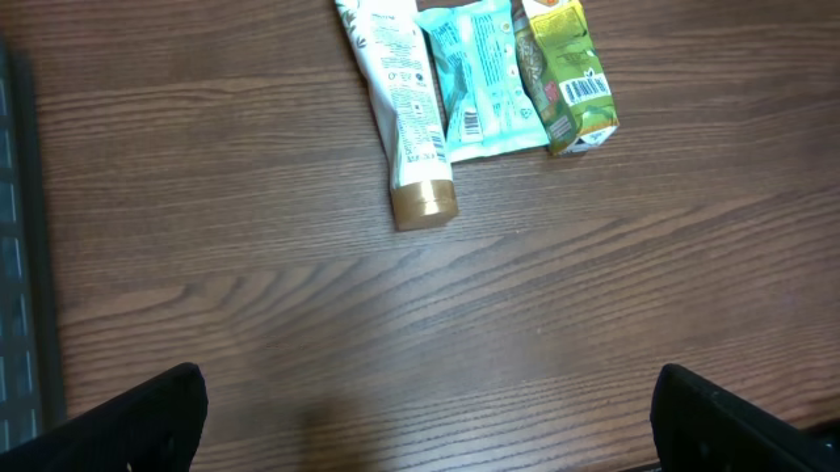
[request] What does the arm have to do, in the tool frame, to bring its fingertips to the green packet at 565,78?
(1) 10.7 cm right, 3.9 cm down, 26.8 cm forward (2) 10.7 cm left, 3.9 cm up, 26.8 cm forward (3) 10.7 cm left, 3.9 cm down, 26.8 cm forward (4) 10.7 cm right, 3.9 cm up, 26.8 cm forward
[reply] (4)
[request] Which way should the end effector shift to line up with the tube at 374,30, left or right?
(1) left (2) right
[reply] (1)
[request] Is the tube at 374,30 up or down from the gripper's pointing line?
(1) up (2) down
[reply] (1)
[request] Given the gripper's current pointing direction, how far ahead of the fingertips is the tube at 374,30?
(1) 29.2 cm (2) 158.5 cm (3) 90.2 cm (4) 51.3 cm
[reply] (1)
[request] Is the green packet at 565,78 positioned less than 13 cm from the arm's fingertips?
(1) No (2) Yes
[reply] (1)
